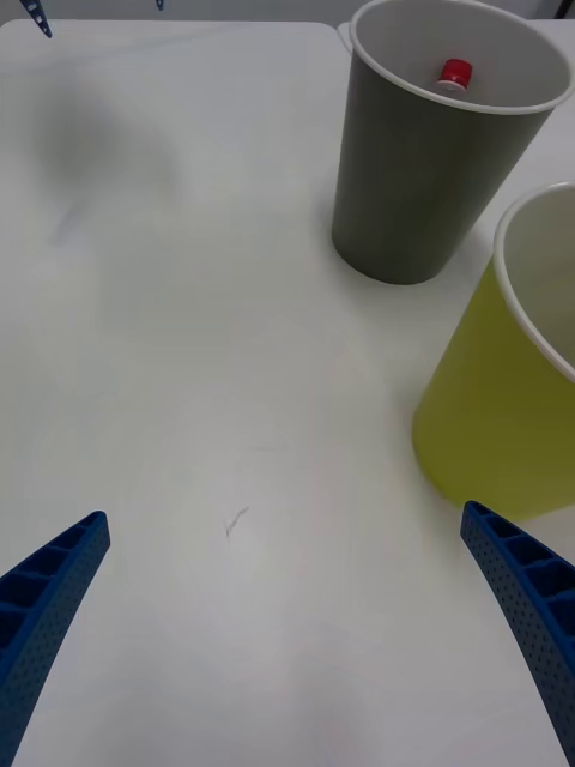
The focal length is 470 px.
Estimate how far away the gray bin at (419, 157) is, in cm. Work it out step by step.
True span ≈ 17.4 cm
Edge pixels: (342, 134), (525, 150)
Apparent span = √((525 − 342)² + (150 − 134)²) = 184 px
Depth = focal length × true span / apparent span = 470 × 17.4 / 184 = 44.4 cm
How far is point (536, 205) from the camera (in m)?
0.319
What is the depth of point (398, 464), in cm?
45.0
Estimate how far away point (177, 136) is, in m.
0.666
